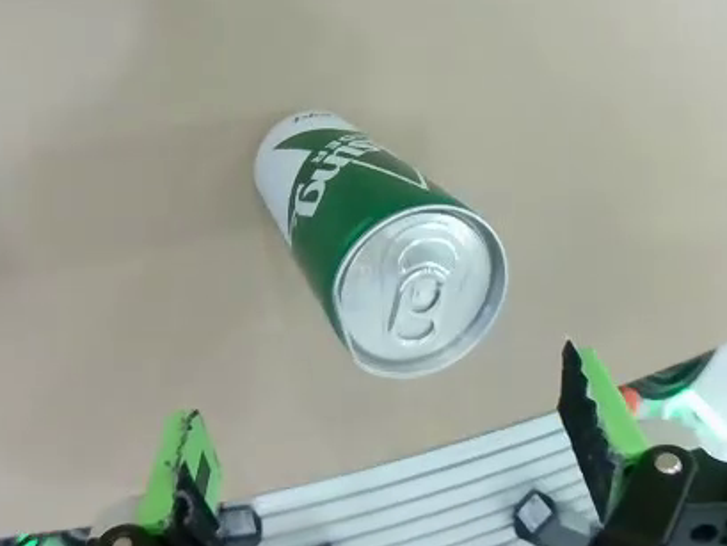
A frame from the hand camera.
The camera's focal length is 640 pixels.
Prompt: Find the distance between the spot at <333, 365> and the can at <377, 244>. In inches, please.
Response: 7.2 inches

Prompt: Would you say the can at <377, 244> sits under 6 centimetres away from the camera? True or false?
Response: false

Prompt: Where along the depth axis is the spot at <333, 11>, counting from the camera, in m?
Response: 0.259 metres

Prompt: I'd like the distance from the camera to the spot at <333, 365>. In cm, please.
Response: 33.3 centimetres

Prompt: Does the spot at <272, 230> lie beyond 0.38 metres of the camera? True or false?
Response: false

